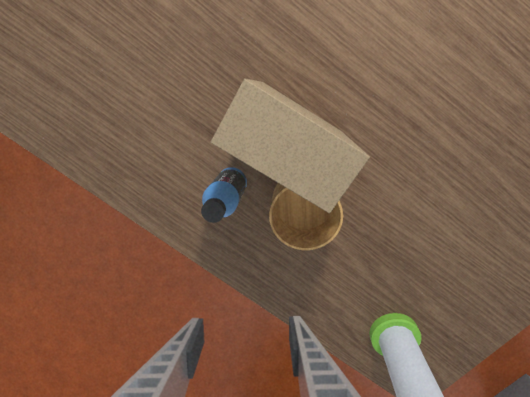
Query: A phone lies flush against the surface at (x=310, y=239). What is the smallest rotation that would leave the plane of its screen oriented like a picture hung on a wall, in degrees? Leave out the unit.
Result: 0
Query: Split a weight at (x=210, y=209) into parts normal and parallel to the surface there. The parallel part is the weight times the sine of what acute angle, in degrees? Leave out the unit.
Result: 0
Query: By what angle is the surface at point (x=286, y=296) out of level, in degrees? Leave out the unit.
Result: 0
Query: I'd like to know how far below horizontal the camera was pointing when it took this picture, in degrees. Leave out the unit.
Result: 71
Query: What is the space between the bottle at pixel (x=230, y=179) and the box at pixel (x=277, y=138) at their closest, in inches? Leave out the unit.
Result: 2.7
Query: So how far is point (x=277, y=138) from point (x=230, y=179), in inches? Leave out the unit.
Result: 7.0
